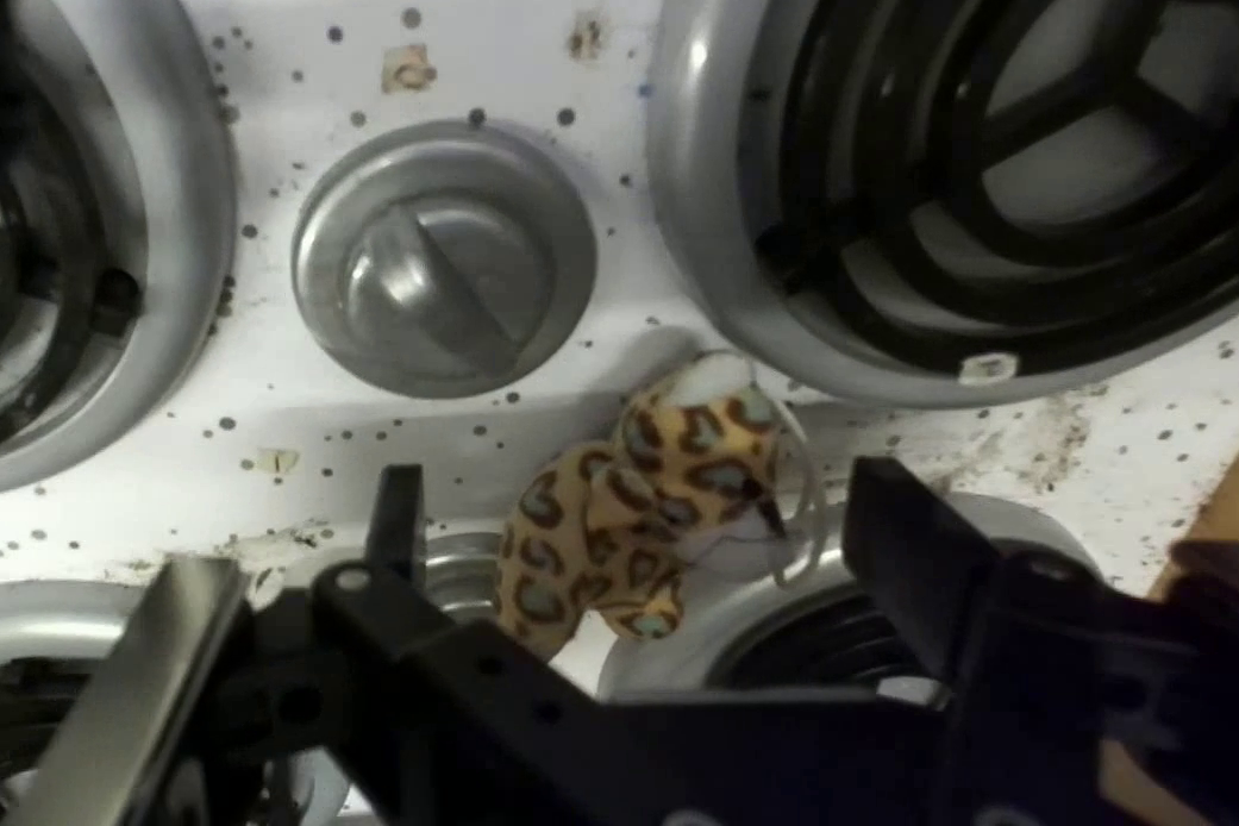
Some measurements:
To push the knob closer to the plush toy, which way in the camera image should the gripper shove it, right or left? right
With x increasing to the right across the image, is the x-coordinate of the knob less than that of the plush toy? yes
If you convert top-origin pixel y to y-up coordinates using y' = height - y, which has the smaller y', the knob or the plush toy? the plush toy
